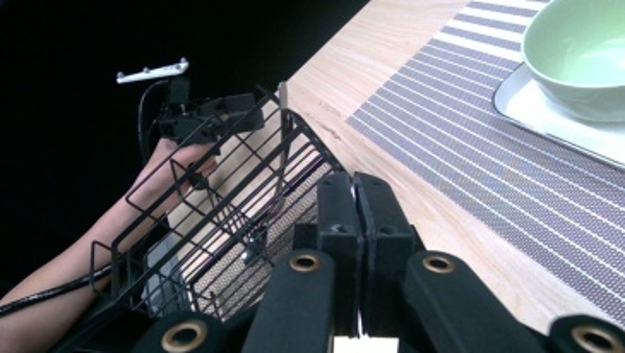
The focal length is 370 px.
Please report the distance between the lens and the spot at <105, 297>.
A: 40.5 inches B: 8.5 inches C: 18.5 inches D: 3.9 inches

C

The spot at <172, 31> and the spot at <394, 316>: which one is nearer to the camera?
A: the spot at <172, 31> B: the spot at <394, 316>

B

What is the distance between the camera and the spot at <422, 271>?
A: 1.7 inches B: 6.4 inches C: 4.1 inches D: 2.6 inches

D

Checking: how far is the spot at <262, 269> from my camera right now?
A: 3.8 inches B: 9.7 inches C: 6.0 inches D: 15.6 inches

D

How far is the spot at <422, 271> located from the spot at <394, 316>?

0.7 inches.

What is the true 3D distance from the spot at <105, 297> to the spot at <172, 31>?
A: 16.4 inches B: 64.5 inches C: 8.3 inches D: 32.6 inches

D

